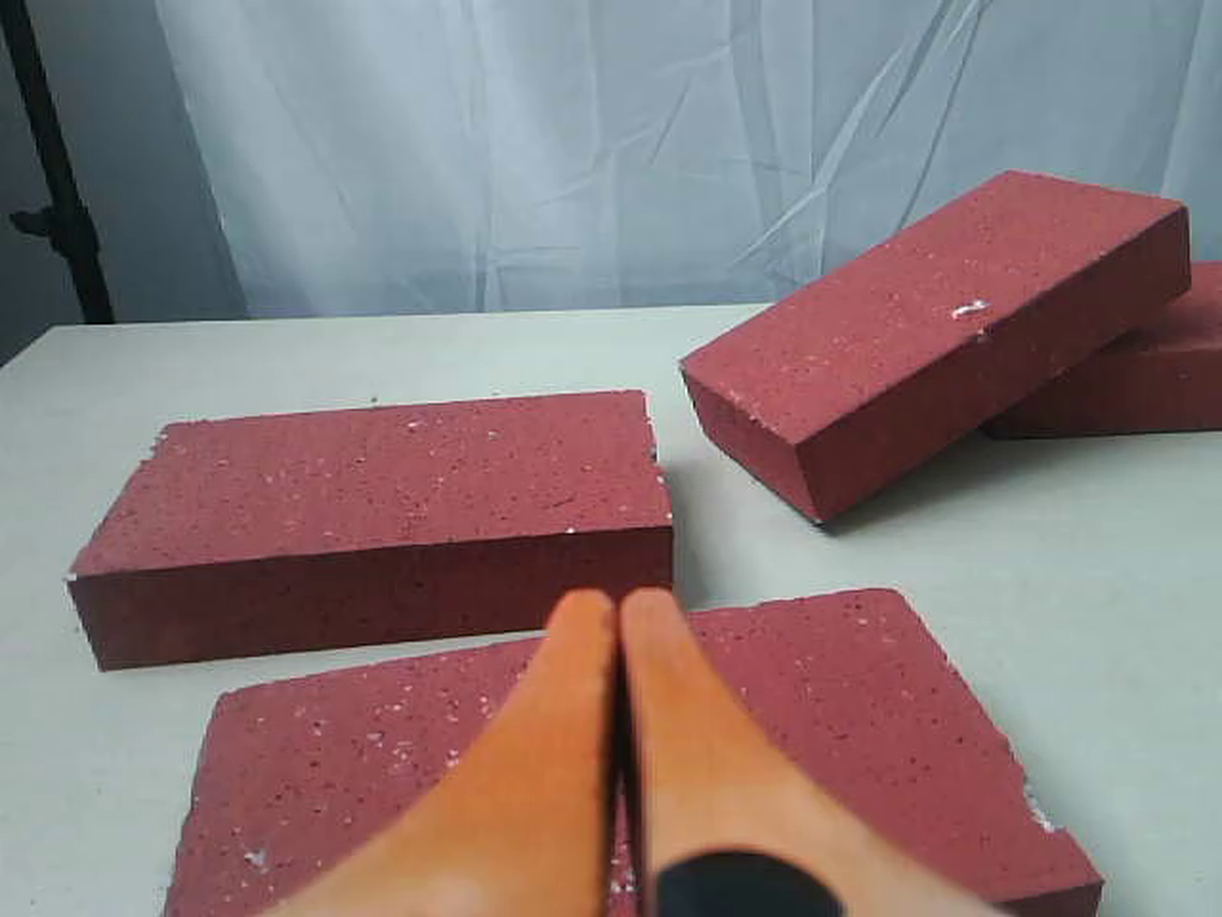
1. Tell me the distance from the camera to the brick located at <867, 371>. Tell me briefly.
44.3 centimetres.
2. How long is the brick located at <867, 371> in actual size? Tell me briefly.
close to 24.7 centimetres
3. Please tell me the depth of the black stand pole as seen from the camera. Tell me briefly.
That's 74.5 centimetres.
